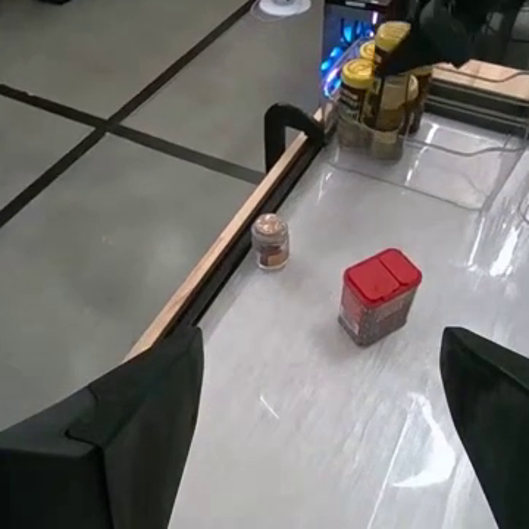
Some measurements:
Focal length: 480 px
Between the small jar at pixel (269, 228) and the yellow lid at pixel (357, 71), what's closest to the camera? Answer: small jar
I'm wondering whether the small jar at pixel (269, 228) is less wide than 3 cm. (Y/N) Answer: N
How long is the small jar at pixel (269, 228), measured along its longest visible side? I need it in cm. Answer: 7
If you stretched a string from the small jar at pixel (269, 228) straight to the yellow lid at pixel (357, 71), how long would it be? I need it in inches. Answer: 10
